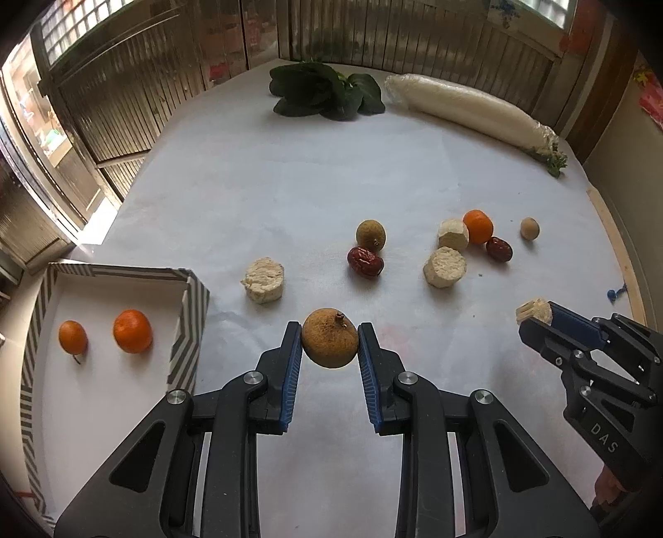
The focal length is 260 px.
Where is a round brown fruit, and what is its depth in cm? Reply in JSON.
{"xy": [330, 340], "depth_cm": 10.5}
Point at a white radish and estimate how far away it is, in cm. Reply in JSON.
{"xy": [480, 111], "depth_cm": 27.5}
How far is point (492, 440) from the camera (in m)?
0.05
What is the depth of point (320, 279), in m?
0.19
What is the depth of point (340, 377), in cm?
15.7
